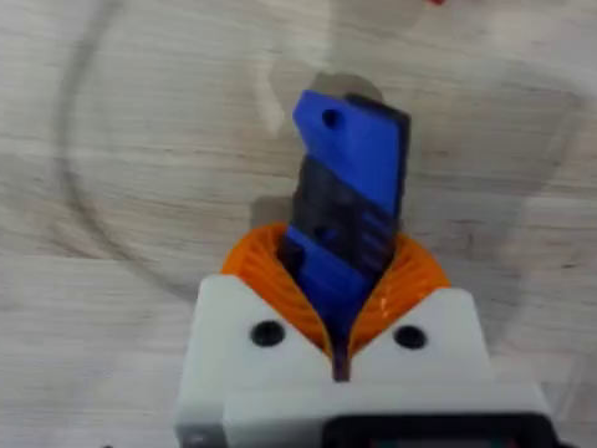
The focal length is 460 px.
Pixel column 342, row 319 appears at a camera distance of 17.3cm.
When pixel column 146, row 413 and pixel column 259, row 320 are compared by camera distance, the farther is pixel column 146, row 413.
When pixel column 361, row 286 and pixel column 131, row 428 are compared by distance to the camera, the closer is pixel column 361, row 286.
From pixel column 361, row 286 to pixel column 193, row 199 it is 8.4cm.
The direct distance between pixel column 42, row 244 and pixel column 342, row 319 works out to 13.8cm.
Pixel column 193, row 199 lies at roughly 20.3cm from the camera.
